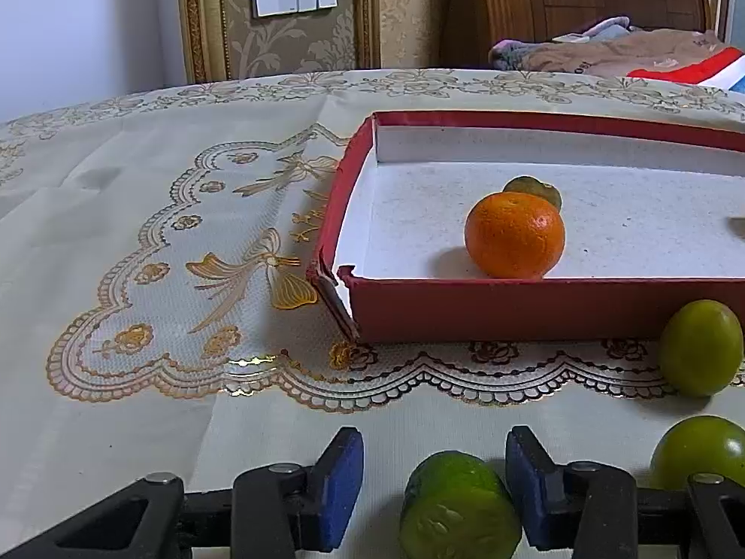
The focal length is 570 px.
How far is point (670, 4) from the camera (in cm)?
186.4
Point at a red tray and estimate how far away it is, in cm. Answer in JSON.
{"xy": [658, 232], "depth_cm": 29.0}
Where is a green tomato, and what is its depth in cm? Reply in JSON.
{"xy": [704, 443], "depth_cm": 13.7}
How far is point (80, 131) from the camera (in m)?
0.462
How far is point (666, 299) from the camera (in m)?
0.196
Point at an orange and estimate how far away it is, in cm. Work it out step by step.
Position in the image: (513, 232)
Endpoints: (464, 235), (564, 235)
Span in pixels = 564 - 464 = 100 px
Real span ~ 4.3 cm
Distance = focal length * real span / span in pixels = 570 * 4.3 / 100 = 24.5 cm
